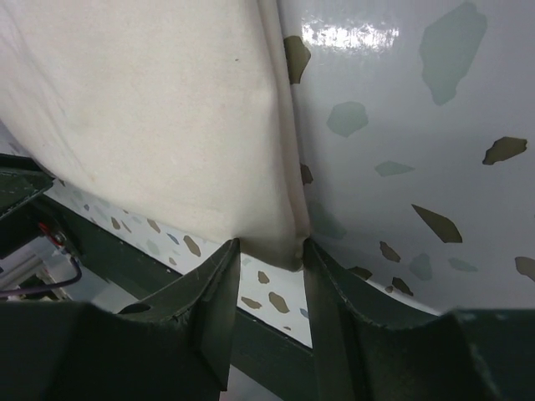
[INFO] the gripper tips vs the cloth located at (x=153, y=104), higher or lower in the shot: lower
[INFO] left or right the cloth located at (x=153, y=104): left
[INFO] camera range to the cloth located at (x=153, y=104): 5 inches
